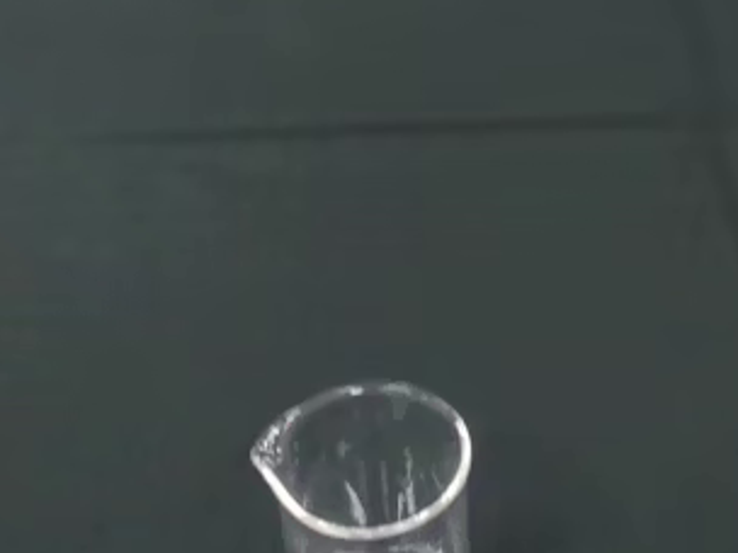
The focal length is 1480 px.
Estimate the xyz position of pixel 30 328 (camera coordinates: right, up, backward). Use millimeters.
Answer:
(-151, -23, -686)

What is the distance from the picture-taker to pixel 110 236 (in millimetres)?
728

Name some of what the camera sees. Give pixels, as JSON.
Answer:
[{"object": "spouted beaker", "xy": [365, 534]}]

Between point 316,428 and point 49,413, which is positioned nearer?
point 316,428

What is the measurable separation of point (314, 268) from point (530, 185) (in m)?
0.119

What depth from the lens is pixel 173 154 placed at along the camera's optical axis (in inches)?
30.42

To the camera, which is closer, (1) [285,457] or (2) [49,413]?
(1) [285,457]

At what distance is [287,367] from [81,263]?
0.408 feet

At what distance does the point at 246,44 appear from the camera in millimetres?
843

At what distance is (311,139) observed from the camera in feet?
2.546

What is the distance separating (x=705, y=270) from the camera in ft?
2.246

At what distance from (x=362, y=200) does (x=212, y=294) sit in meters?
0.094

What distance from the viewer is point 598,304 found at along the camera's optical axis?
0.673 metres

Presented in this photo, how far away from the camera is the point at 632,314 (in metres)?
0.667

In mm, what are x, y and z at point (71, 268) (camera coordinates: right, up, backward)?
(-139, 4, -714)

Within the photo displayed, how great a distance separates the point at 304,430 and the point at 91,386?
6.79 inches

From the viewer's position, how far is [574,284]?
684 mm

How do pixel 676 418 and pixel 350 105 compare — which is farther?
pixel 350 105
